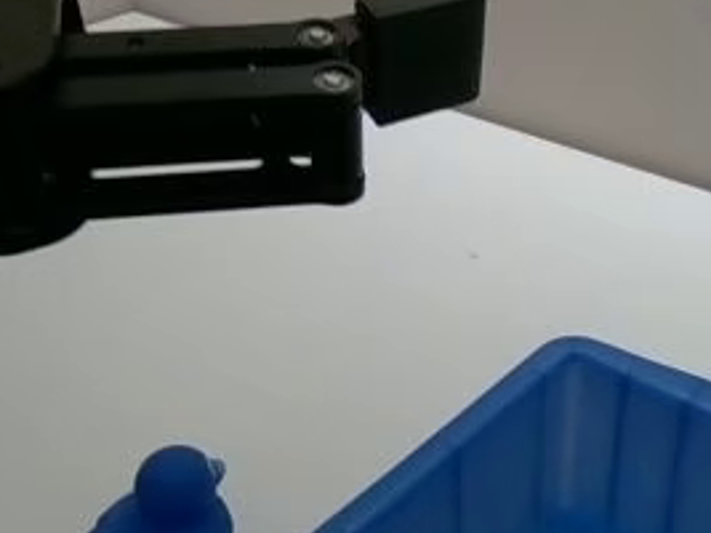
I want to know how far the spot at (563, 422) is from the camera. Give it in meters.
0.355 m or so.

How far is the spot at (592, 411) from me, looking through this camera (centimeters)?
About 35.0 cm from the camera.

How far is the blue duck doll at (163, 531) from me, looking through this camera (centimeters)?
About 35.6 cm from the camera.

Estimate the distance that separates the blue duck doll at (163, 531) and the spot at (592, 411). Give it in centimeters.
It's about 15.0 cm.

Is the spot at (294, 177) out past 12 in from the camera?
nope

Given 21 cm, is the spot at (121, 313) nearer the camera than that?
nope

